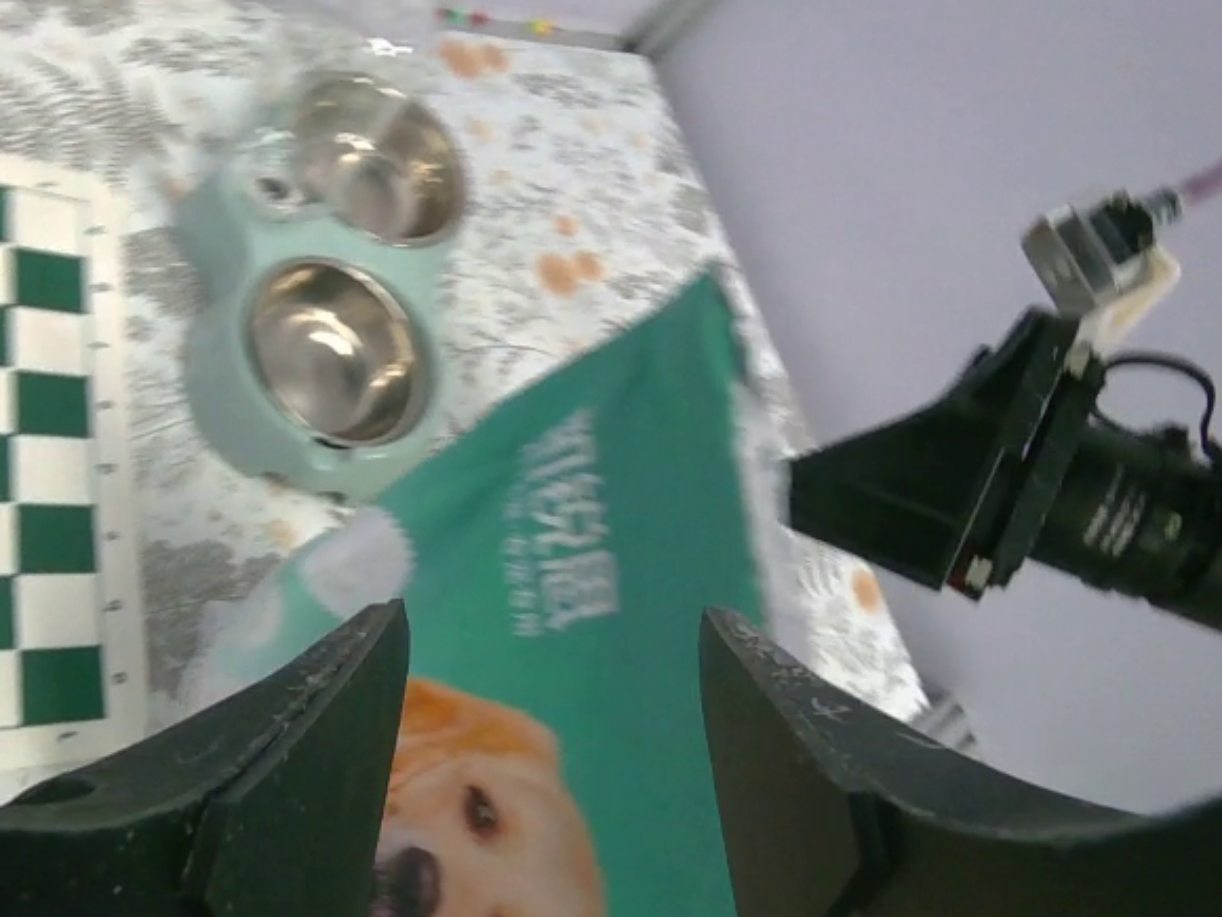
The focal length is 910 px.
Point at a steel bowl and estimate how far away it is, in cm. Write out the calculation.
Location: (331, 338)
Endpoints: (305, 260), (367, 446)
Size in pixels = √((367 − 305)² + (446 − 260)²) = 196 px
True size ≈ 11.6 cm
Depth = focal length × true size / size in pixels = 910 × 11.6 / 196 = 53.9 cm
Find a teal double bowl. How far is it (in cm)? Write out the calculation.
Location: (319, 222)
Endpoints: (198, 268), (437, 296)
Size in pixels = √((437 − 198)² + (296 − 268)²) = 241 px
True size ≈ 14.5 cm
Depth = focal length × true size / size in pixels = 910 × 14.5 / 241 = 54.8 cm
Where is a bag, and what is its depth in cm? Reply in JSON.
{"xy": [555, 542], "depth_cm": 25.1}
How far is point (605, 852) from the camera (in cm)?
22.9
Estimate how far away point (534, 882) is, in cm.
23.7
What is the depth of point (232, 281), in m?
0.52
